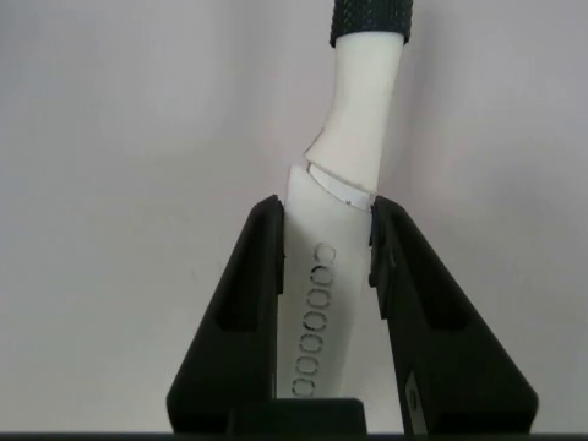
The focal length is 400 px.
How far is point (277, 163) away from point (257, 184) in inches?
0.53

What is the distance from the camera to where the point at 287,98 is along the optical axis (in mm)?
189

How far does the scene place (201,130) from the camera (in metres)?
0.191

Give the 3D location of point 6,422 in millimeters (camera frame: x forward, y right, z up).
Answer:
(184, -134, -94)

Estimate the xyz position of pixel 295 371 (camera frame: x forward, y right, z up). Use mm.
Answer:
(129, 1, -49)

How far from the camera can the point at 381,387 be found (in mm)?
173

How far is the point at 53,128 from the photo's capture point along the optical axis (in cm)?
19.6

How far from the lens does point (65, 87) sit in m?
0.198

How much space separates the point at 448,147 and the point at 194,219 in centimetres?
12.3

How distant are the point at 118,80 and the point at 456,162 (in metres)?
0.168

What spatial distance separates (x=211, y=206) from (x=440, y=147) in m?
0.110

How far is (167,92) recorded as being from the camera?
0.636 feet

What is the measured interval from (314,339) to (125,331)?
10.4 centimetres

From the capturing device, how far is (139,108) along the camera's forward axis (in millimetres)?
194

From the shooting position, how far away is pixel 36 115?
0.197 meters

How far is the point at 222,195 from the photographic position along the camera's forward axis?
18.7 centimetres

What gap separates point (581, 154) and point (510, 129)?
1.35 inches

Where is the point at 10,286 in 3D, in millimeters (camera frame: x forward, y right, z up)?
(190, -136, -31)
